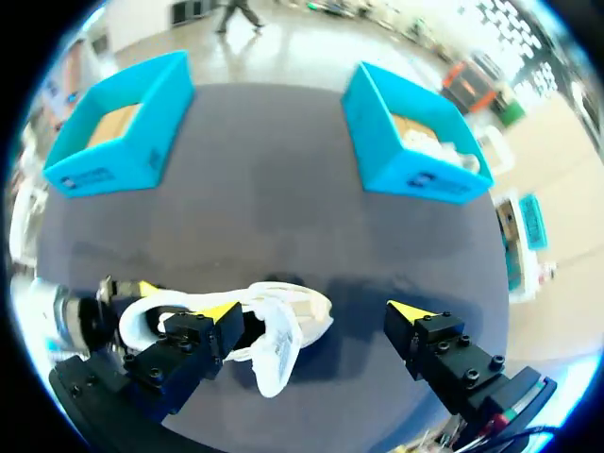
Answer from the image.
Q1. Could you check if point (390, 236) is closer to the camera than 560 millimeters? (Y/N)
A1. Y

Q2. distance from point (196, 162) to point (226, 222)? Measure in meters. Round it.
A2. I get 0.14 meters.

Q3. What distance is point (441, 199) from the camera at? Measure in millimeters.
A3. Point (441, 199) sits about 441 millimeters away.

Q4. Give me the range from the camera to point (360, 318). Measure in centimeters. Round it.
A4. That's 31 centimeters.

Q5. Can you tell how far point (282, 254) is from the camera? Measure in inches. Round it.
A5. 12 inches.

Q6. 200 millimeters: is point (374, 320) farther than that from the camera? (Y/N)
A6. Y

